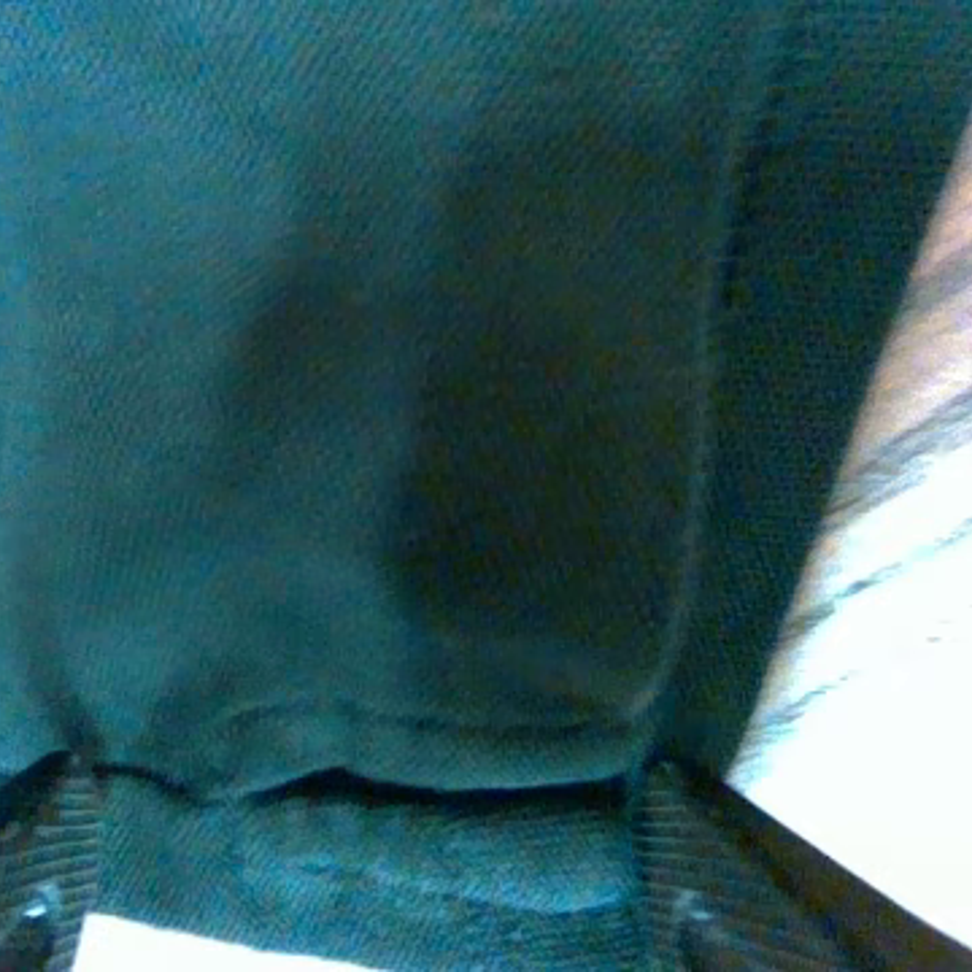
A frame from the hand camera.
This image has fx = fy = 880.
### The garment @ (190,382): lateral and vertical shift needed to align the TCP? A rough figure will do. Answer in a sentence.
The end effector points straight at the garment after shifting 16 millimetres left and 46 millimetres up.

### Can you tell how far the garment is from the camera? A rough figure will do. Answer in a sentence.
Seen from the camera, the garment lies at a depth of 81 millimetres.

